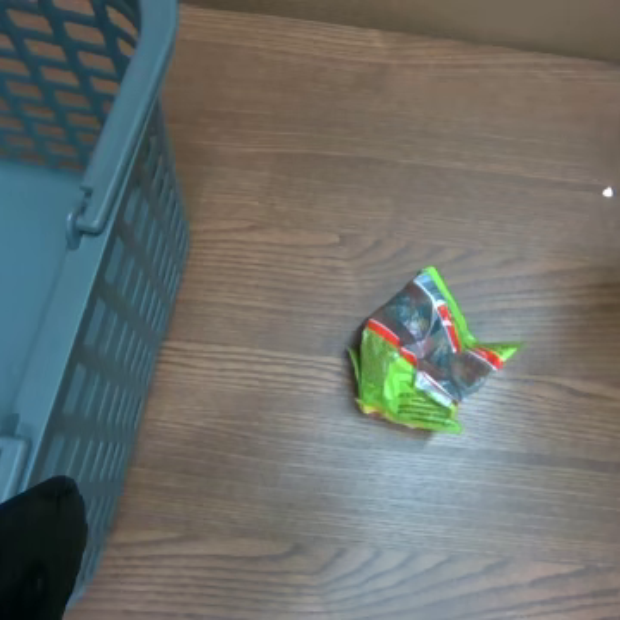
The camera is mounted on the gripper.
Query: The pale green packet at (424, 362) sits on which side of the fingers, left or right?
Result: Right.
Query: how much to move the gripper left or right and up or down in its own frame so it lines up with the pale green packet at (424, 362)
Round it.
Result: 2in right / 7in down.
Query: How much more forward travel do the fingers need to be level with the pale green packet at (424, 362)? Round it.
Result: 14in.
